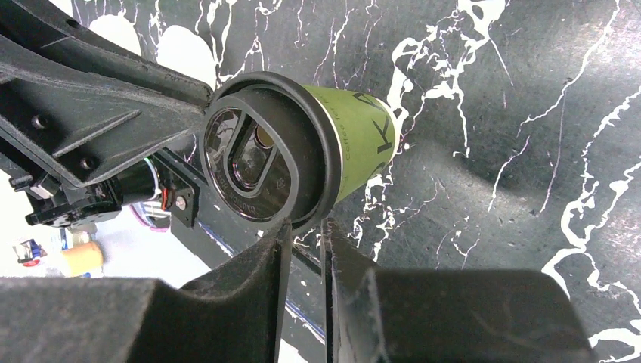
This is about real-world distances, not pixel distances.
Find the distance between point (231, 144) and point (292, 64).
roughly 15.0 cm
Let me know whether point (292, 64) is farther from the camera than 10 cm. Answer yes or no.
Yes.
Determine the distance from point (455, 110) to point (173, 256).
~47.7 cm
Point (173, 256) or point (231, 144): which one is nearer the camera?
Point (231, 144).
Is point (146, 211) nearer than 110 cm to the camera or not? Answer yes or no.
Yes.
